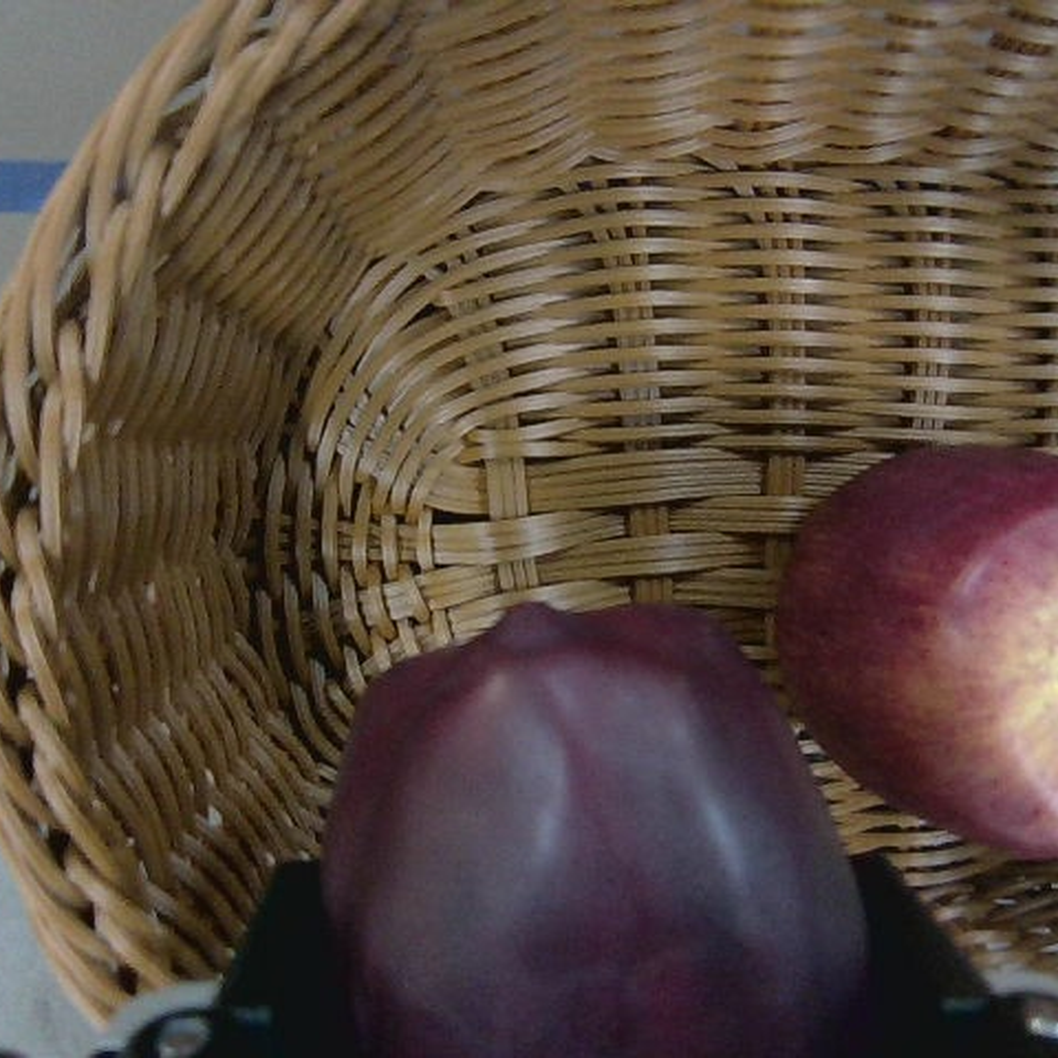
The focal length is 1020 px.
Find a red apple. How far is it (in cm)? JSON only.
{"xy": [988, 616], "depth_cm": 17.0}
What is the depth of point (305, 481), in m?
0.210
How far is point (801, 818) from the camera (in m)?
0.129
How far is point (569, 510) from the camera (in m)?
0.222
